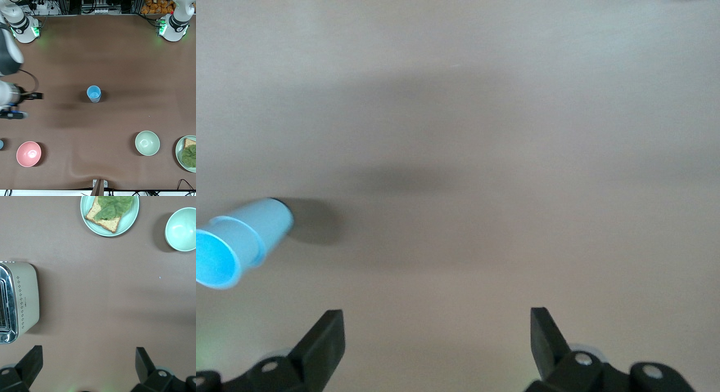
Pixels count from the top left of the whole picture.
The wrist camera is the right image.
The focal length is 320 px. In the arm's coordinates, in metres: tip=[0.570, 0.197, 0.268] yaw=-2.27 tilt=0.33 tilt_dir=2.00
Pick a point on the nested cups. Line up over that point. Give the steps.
Nested cups: pixel (241, 241)
Going straight down, the gripper lands at: (479, 158)
Offset right in the image ≈ -0.275 m
Offset up in the image ≈ -0.075 m
Image right, in the arm's axes = (cos(yaw), sin(yaw)) = (cos(-2.27), sin(-2.27)) = (-0.644, -0.765)
Image up, in the arm's axes = (-sin(yaw), cos(yaw)) = (0.765, -0.644)
Move = offset right × image right + offset up × image up = -0.275 × (-0.644, -0.765) + (-0.075) × (0.765, -0.644) = (0.120, 0.259) m
New position = tip + move = (0.570, 0.197) + (0.120, 0.259) = (0.690, 0.456) m
Length of the move = √(0.120² + 0.259²) = 0.285 m
Lined up before the move (within 0.02 m)? 0.285 ≥ 0.02, so no
